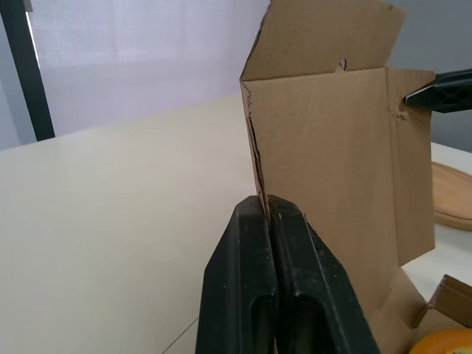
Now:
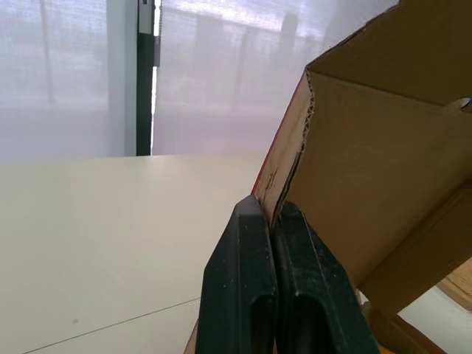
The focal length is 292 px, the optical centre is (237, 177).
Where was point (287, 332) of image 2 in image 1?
on the gripper
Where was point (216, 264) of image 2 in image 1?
on the gripper
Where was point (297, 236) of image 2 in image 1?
on the gripper
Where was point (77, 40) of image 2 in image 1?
out of view
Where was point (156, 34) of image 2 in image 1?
out of view
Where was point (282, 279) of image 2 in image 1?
on the gripper
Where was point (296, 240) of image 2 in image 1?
on the gripper
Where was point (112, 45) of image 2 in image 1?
out of view
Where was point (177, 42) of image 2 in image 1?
out of view
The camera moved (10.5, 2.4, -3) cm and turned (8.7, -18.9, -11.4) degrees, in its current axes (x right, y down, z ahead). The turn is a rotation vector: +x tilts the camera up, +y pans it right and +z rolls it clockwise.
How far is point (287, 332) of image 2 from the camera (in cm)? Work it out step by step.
Match in image 1: it moves with the camera, so can't triangulate
Estimated depth ≈ 6.1 cm
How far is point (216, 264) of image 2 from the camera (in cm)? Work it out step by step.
Match in image 1: it moves with the camera, so can't triangulate
Estimated depth ≈ 6.6 cm
